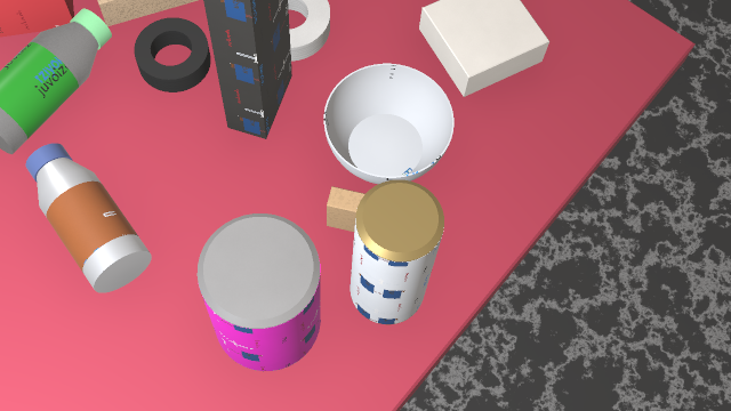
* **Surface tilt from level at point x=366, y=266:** 90°
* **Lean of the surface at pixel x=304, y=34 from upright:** 90°
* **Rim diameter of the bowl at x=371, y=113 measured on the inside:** 3.6 inches
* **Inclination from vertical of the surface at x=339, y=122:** 29°
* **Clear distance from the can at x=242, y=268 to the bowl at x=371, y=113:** 3.1 inches
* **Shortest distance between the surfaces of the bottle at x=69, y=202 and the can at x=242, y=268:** 2.1 inches
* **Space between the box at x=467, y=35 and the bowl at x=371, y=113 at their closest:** 1.2 inches
